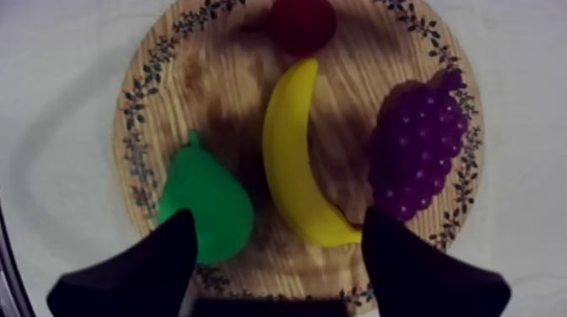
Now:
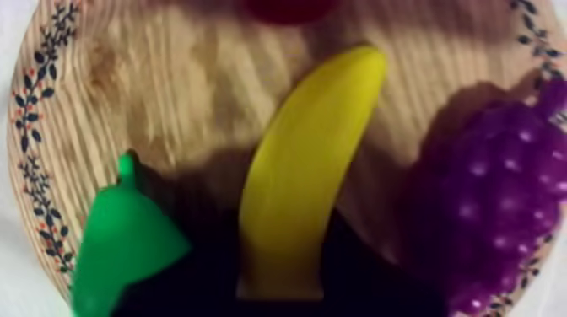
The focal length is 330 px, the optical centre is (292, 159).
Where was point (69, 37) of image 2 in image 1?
[170, 57]
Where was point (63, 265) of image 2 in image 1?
[149, 212]
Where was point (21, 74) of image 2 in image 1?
[131, 79]
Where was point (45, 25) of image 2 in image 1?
[152, 49]
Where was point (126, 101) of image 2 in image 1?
[207, 97]
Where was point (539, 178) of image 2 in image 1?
[438, 119]
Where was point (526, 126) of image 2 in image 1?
[431, 96]
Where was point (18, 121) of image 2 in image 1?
[126, 110]
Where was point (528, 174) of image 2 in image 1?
[432, 119]
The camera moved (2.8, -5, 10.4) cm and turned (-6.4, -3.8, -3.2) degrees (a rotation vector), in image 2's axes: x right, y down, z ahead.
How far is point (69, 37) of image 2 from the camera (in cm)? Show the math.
Match in image 1: (170, 57)
Lens distortion: too large to triangulate
Depth ≈ 11.3 cm
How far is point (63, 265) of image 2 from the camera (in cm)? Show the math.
Match in image 1: (149, 212)
Lens distortion: too large to triangulate
Depth ≈ 13.9 cm
